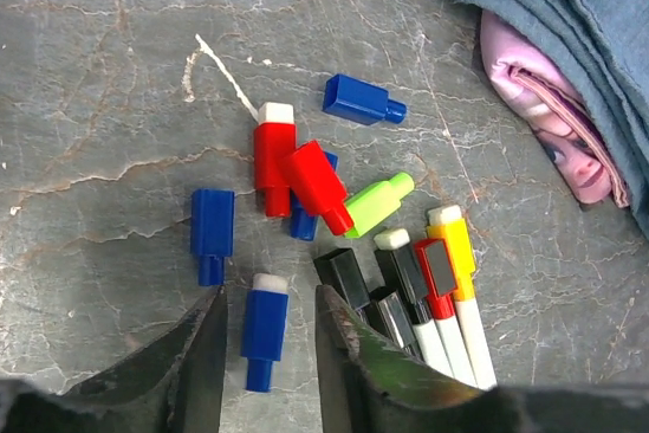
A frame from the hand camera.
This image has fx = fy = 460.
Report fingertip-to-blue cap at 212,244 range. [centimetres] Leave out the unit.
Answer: 2.7
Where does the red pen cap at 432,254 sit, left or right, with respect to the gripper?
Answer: right
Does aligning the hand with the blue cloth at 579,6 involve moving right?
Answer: Yes.
